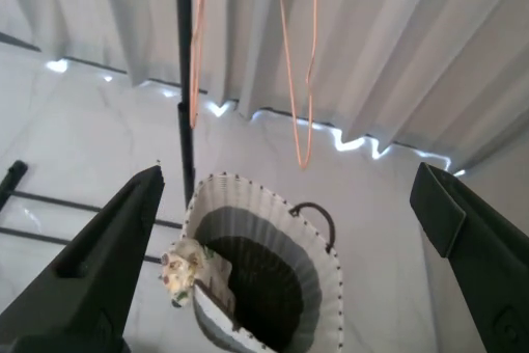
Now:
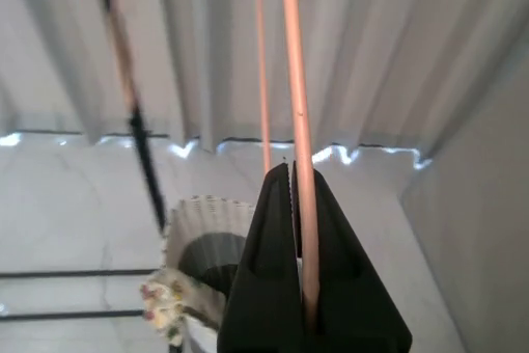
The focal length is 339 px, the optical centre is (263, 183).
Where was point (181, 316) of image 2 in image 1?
[191, 285]
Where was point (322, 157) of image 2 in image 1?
[353, 146]
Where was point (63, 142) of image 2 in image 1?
[108, 78]
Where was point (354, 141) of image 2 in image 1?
[389, 138]
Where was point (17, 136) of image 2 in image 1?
[65, 63]
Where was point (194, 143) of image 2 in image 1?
[230, 105]
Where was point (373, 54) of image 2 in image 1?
[433, 58]
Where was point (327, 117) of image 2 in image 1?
[368, 109]
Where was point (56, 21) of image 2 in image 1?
out of view
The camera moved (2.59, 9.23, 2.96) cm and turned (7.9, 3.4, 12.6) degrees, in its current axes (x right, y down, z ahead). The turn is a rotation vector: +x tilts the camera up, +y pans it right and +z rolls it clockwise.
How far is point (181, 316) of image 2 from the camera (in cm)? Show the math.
Same point in image 1: (191, 285)
Lens distortion: small
Without the rotation = (191, 285) rotated by (-7.9, -3.4, -12.6) degrees = (196, 357)
Shift in y = 357 - 316 = 41 px
Pixels from centre = 357 - 183 = 174 px
Depth = (focal length * move down - pixels from centre * move ahead) / shift = (339 * 9.23 - 174 * 2.96) / 41 = (3128.97 - 515.04) / 41 = 2613.93 / 41 = 63.8 cm
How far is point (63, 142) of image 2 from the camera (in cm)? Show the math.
Same point in image 1: (108, 78)
Lens distortion: small
Without the rotation = (108, 78) rotated by (-7.9, -3.4, -12.6) degrees = (73, 163)
Shift in y = 163 - 142 = 21 px
Pixels from centre = 163 - 183 = -20 px
Depth = (focal length * move down - pixels from centre * move ahead) / shift = (339 * 9.23 - (-20) * 2.96) / 21 = (3128.97 - (-59.2)) / 21 = 3188.17 / 21 = 151.8 cm
